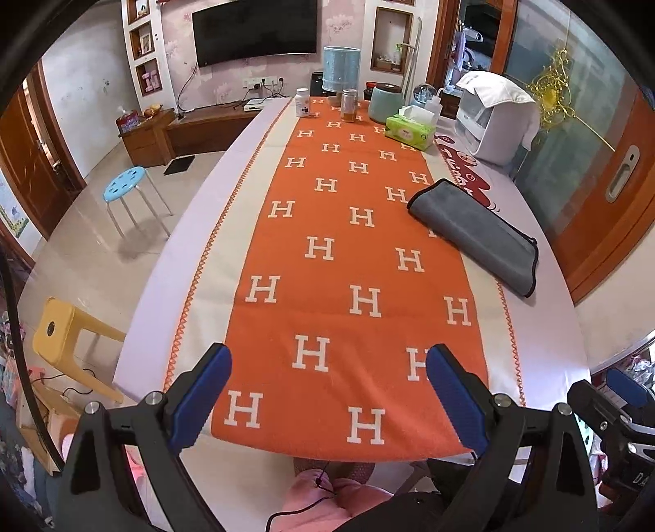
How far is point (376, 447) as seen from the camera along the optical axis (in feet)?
0.80

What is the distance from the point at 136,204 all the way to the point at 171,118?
3.169 feet

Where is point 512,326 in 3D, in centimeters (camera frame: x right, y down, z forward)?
(31.5, 8.4, 33.4)

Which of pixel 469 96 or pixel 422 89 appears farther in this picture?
pixel 422 89

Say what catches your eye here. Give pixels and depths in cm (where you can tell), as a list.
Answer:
- blue bin (341,70): 66.5 cm
- yellow stool (66,340)
- white appliance (498,119): 49.7 cm
- orange H-patterned runner (328,254): 40.0 cm
- blue stool (125,184): 100.5 cm
- tissue box (409,130): 59.7 cm

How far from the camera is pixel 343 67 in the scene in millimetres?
657

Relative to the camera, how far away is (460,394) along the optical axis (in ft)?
0.25

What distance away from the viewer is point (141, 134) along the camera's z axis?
62.60 inches

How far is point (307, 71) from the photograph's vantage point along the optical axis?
164.3cm

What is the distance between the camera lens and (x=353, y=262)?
39.2cm

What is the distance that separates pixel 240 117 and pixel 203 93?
671 millimetres

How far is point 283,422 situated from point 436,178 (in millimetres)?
599

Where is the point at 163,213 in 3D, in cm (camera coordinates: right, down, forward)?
(-118.1, -46.2, 151.7)

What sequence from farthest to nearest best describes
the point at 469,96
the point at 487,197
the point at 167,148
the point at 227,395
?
the point at 167,148, the point at 469,96, the point at 487,197, the point at 227,395

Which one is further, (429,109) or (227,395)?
(429,109)

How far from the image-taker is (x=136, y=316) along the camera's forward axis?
322mm

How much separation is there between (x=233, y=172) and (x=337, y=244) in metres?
0.32

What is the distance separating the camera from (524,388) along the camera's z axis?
27.4 cm
